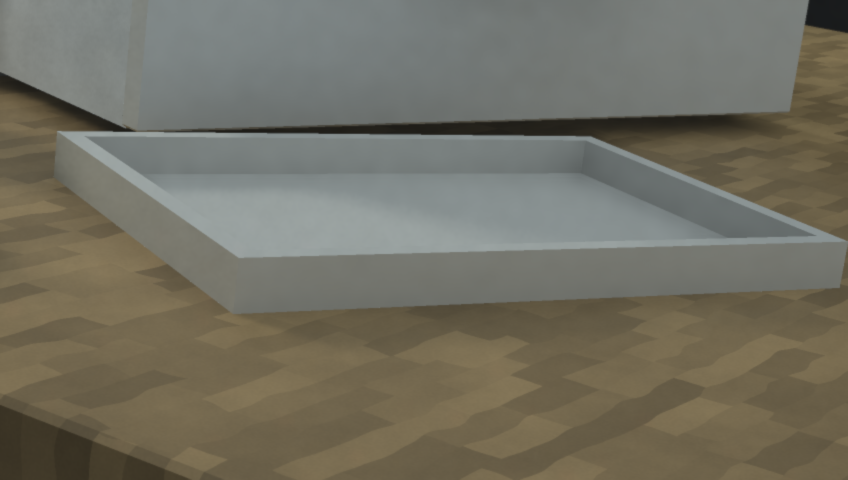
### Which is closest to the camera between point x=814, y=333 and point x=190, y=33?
point x=814, y=333

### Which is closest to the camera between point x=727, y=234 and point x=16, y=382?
point x=16, y=382

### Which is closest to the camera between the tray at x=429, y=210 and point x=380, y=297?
point x=380, y=297

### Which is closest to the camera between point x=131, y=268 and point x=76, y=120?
point x=131, y=268

